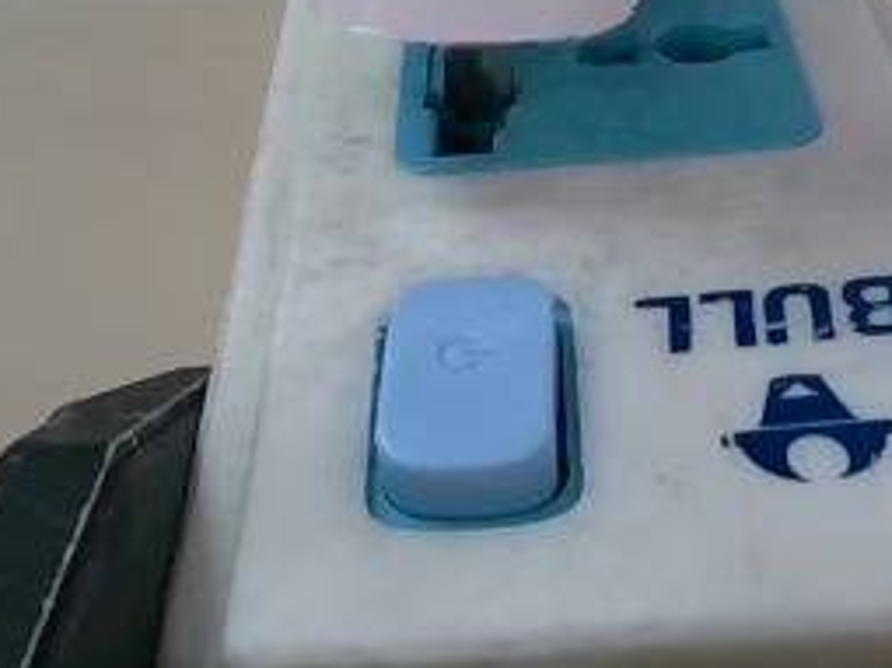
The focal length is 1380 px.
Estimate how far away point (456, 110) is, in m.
0.10
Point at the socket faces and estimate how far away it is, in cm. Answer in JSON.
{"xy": [694, 47], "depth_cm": 11.1}
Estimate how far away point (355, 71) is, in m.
0.11
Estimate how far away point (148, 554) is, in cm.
7.4
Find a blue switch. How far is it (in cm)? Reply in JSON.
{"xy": [470, 400], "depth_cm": 7.8}
